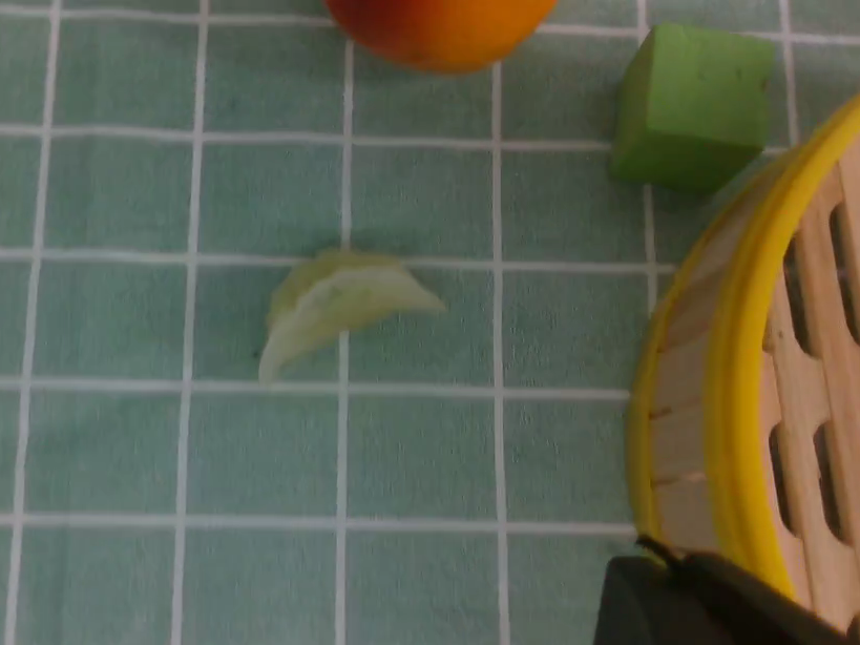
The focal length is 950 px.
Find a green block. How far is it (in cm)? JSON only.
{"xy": [691, 134], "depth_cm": 27.2}
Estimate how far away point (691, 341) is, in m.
0.255
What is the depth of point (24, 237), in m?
0.293
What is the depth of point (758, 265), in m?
0.234
